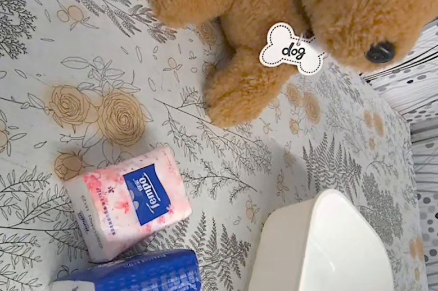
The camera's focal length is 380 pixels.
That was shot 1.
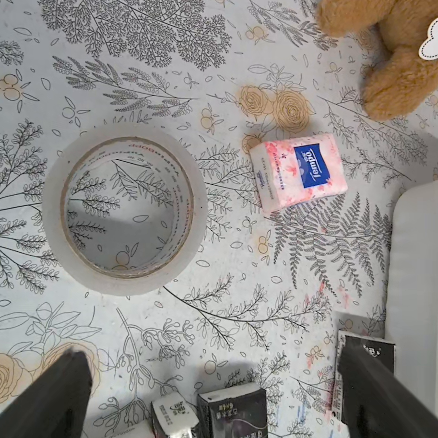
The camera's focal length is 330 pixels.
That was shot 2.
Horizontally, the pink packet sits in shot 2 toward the right.
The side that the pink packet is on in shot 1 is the left.
